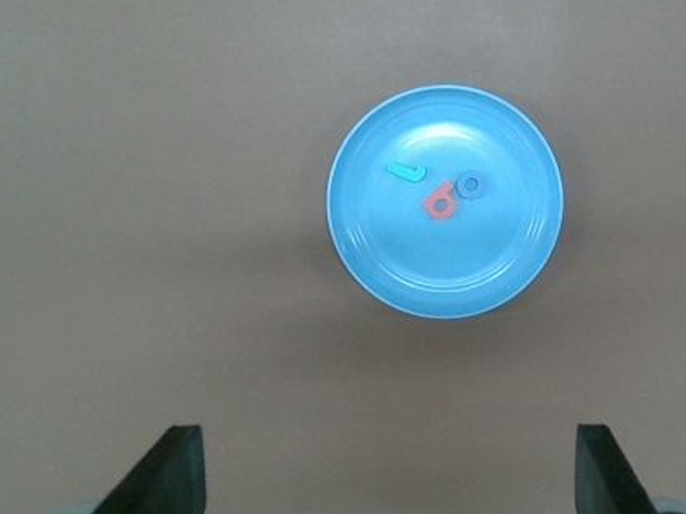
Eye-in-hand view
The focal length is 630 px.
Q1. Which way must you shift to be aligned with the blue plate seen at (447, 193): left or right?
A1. Right, I think.

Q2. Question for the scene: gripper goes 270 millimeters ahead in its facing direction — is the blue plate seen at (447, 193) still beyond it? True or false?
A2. True.

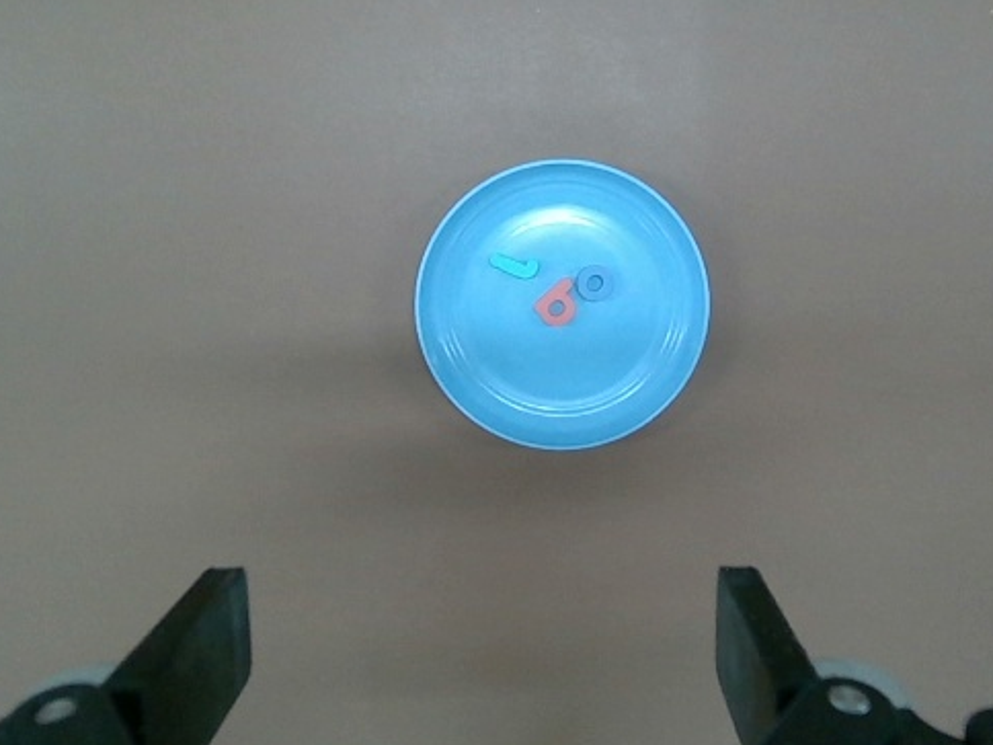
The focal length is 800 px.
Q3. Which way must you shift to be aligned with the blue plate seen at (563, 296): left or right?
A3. Right, I think.

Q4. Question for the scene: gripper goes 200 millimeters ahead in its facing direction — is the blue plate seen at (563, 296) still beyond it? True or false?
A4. True.

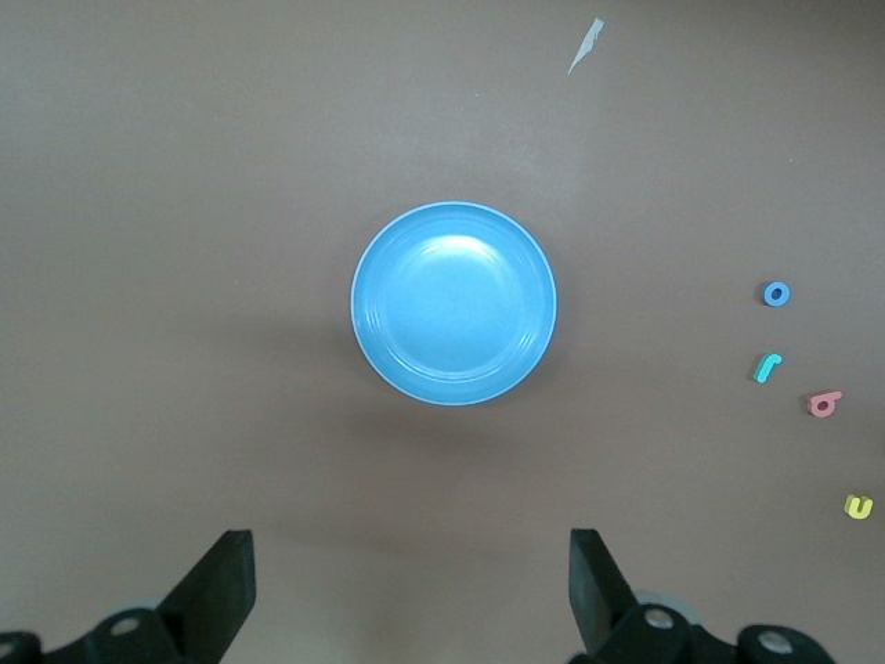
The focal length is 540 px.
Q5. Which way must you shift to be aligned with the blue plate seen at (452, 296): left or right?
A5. Right, I think.

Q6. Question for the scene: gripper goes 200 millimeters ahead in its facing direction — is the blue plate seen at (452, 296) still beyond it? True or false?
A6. True.

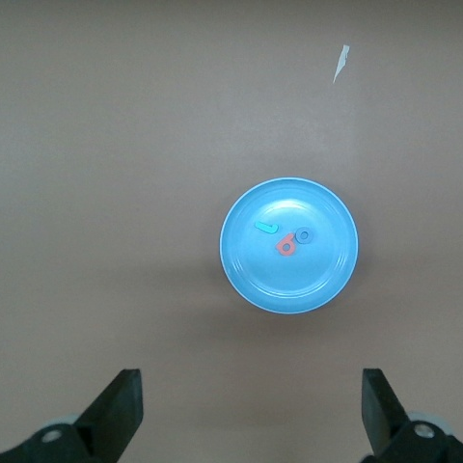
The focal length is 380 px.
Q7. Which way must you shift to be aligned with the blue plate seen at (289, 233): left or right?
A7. Right, I think.

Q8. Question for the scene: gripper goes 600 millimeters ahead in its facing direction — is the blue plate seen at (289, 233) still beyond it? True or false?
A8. False.

